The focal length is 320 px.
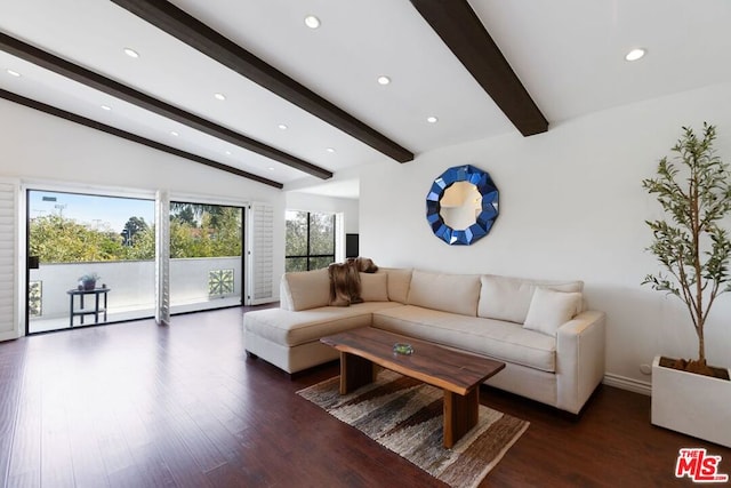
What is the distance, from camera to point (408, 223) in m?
4.54

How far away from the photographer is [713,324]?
8.16 feet

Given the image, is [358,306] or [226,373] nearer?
[226,373]

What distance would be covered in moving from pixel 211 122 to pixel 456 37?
3.37 meters

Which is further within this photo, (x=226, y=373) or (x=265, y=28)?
(x=226, y=373)

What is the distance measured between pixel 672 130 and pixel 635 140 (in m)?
0.23

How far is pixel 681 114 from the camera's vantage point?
2.58m

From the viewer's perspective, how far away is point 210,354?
3607 mm

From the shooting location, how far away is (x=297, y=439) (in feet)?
6.73

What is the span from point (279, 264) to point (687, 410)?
6.18 meters

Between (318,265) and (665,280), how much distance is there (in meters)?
6.24

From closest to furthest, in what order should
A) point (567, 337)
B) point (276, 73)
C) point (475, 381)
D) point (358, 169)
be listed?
point (475, 381)
point (567, 337)
point (276, 73)
point (358, 169)

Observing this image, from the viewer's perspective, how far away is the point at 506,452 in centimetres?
193

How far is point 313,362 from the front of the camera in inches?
121

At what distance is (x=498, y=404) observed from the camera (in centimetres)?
254

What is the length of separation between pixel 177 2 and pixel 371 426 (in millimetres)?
3256

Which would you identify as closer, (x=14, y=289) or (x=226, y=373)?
(x=226, y=373)

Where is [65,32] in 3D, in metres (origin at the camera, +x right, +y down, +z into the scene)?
(-2.54, -1.79, 2.71)

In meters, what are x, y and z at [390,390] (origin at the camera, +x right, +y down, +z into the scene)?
(0.21, 1.24, 2.71)

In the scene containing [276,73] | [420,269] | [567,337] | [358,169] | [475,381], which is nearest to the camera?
[475,381]

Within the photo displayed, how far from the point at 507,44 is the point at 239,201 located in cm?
525

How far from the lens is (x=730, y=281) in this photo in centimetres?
232

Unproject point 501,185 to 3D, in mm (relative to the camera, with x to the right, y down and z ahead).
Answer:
(1541, -658, 3615)
